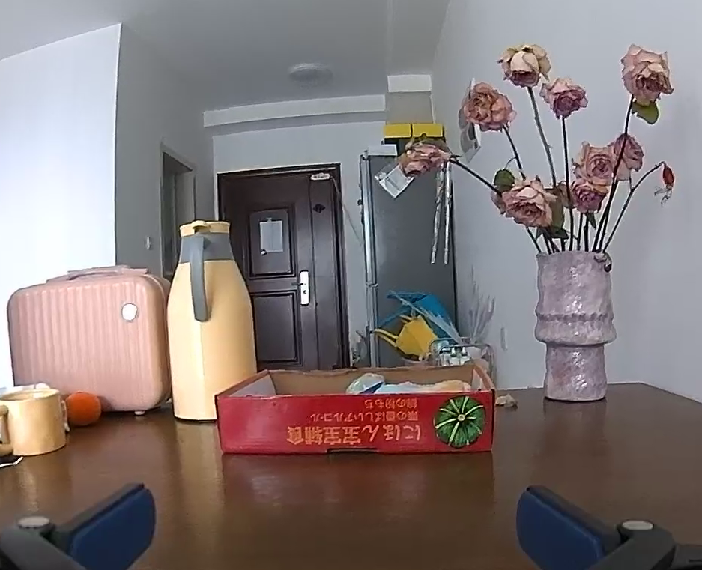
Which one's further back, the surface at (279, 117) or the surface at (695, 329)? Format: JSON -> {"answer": "surface at (279, 117)"}
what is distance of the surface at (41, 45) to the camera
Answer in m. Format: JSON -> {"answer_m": 3.07}
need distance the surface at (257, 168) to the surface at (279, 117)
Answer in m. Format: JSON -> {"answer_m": 0.56}
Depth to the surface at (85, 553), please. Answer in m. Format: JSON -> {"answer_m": 0.10}
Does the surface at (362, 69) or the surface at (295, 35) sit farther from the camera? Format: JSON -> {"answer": "surface at (362, 69)"}
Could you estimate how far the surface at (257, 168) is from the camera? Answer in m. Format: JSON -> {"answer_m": 5.26}
